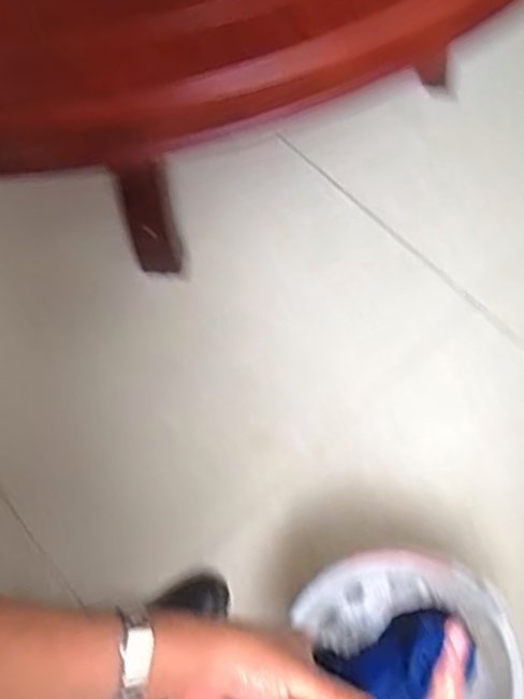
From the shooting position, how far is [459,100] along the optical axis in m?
1.411

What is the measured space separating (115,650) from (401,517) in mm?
944

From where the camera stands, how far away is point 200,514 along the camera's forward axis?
1.370 meters

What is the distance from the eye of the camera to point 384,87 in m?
1.373

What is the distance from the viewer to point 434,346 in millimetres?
1324

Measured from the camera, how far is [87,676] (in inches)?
16.36

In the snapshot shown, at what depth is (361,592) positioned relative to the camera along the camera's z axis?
959 millimetres

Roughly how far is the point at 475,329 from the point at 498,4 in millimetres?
701

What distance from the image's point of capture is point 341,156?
143.9 centimetres

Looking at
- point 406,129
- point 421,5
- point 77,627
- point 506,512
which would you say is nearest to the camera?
point 77,627

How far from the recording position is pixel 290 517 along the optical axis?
4.268 feet

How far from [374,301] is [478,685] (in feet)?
2.252

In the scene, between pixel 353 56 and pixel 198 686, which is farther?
pixel 353 56

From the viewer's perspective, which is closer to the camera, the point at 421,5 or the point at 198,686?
the point at 198,686

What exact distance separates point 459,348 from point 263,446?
0.389 meters

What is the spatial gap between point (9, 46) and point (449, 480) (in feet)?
3.110

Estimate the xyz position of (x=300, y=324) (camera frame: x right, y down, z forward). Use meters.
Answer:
(0.074, -0.047, 1.413)

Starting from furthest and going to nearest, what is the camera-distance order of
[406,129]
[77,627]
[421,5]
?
[406,129] > [421,5] > [77,627]

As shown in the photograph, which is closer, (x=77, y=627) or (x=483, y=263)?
(x=77, y=627)

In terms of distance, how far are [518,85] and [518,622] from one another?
0.970 meters

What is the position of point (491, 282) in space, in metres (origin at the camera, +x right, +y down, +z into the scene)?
(0.435, -0.126, 1.400)

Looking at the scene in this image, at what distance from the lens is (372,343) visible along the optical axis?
53.86 inches

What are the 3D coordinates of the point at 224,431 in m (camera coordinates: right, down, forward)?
(-0.065, 0.150, 1.423)
